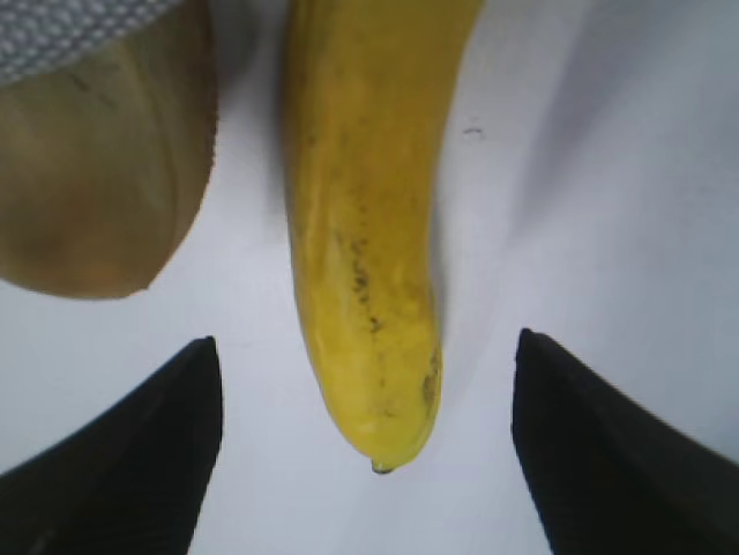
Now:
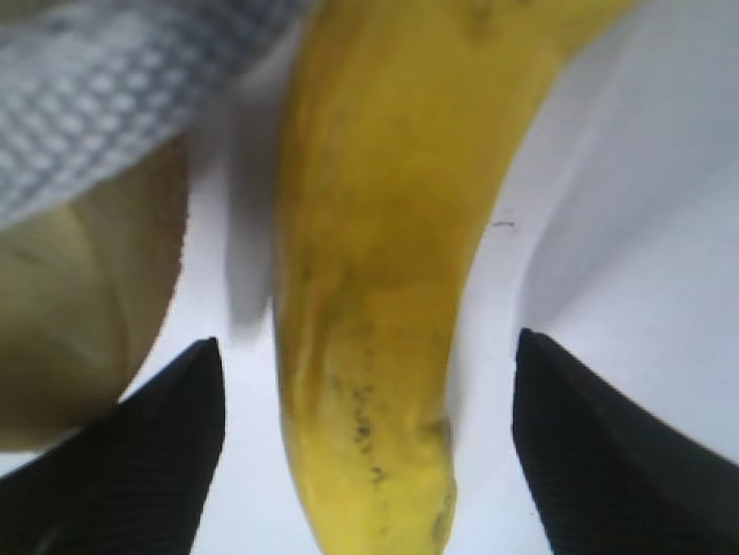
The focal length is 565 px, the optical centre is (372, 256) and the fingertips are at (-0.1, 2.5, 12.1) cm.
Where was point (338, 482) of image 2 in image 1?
[343, 332]
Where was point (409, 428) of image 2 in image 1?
[398, 283]
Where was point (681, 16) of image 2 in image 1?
out of view
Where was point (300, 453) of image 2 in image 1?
[311, 307]
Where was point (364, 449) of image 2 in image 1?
[362, 298]
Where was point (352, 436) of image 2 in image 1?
[352, 286]
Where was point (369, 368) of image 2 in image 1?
[363, 223]
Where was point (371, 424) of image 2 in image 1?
[367, 276]
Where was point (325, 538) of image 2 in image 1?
[333, 393]
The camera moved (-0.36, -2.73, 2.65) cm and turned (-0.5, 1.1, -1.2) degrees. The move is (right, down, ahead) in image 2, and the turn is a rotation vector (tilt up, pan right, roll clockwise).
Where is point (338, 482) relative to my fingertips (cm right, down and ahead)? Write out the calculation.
Match in image 1: (343, 332)
Lens distortion: small
Without the rotation = (343, 332) rotated by (0.5, -1.1, 1.2) degrees = (331, 326)
Disparity in y = 326 - 482 = -156 px
Pixels from centre = 326 - 256 = 70 px
Depth = (focal length * move down - pixels from centre * move ahead) / disparity = (565 * (-2.73) - 70 * 2.65) / (-156) = (-1542.45 - 185.5) / (-156) = -1727.95 / (-156) = 11.1 cm
Right of the camera = (x - centre x) * depth / focal length = (338 - 372) * 11.1 / 565 = -0.7 cm
Down from the camera = (y - centre y) * depth / focal length = (482 - 256) * 11.1 / 565 = 4.4 cm
From the fingertips = (right, down, depth) - fingertips = (-0.7, 4.4, 11.1) - (-0.1, 2.5, 12.1) = (-0.6, 1.9, -1.0) cm
Would closing now pinch that exact spot? maybe
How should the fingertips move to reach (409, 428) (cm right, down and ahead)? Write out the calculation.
Match in image 1: (398, 283)
Lens distortion: small
Without the rotation = (398, 283) rotated by (0.5, -1.1, 1.2) degrees = (387, 278)
Disparity in y = 278 - 428 = -150 px
Pixels from centre = 278 - 256 = 22 px
Depth = (focal length * move down - pixels from centre * move ahead) / disparity = (565 * (-2.73) - 22 * 2.65) / (-150) = (-1542.45 - 58.3) / (-150) = -1600.75 / (-150) = 10.7 cm
Right of the camera = (x - centre x) * depth / focal length = (409 - 372) * 10.7 / 565 = 0.7 cm
Down from the camera = (y - centre y) * depth / focal length = (428 - 256) * 10.7 / 565 = 3.3 cm
From the fingertips = (right, down, depth) - fingertips = (0.7, 3.3, 10.7) - (-0.1, 2.5, 12.1) = (0.8, 0.8, -1.4) cm
Would closing now pinch that exact spot? yes
